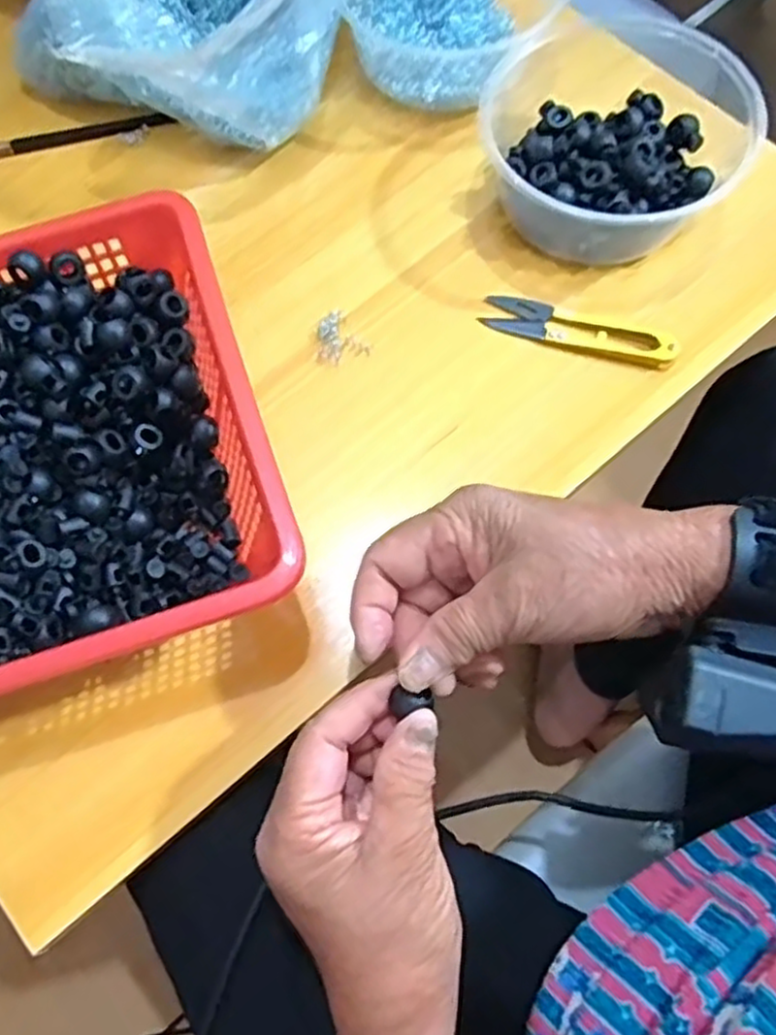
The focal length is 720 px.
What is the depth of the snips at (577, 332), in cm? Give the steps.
Edges: (486, 305), (677, 352)
True span ≈ 11.0 cm
Apparent span = √((677 − 486)² + (352 − 305)²) = 197 px
Distance = focal length × true span / apparent span = 720 × 11.0 / 197 = 40.2 cm
